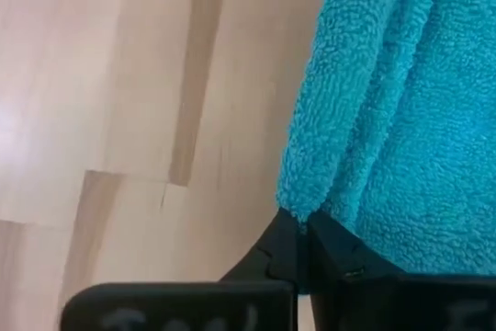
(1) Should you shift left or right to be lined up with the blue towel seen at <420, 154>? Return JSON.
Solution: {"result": "right"}
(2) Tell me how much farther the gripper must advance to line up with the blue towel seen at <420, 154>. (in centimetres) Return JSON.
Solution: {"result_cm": 2.3}
